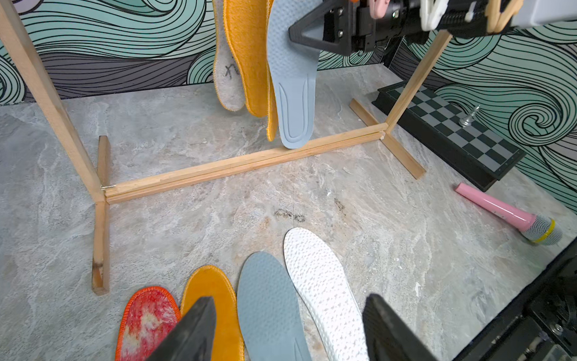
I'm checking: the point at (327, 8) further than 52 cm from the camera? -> no
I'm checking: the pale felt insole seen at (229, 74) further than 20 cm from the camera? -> yes
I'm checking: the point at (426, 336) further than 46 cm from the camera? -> no
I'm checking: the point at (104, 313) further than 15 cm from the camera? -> yes
